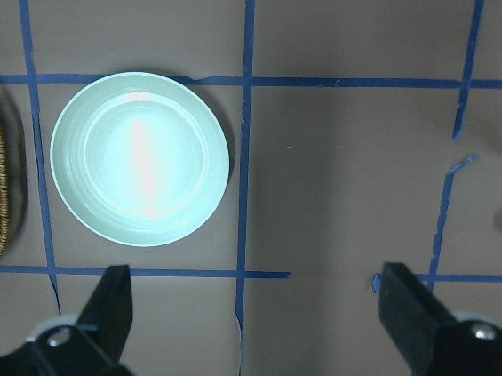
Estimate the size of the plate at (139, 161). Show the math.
Physical span ≈ 19.7 cm
Opposite edges: (51, 159), (228, 159)
Apparent span = 228 - 51 = 177 px
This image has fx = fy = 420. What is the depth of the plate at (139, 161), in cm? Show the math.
Depth = focal length × physical span / apparent span = 420 × 19.7 / 177 = 46.7 cm
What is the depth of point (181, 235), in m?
0.49
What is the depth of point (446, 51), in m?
0.44
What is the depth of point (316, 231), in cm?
50.2
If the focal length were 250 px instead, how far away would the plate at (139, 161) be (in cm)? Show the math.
Depth = focal length × physical span / apparent span = 250 × 19.7 / 177 = 27.8 cm
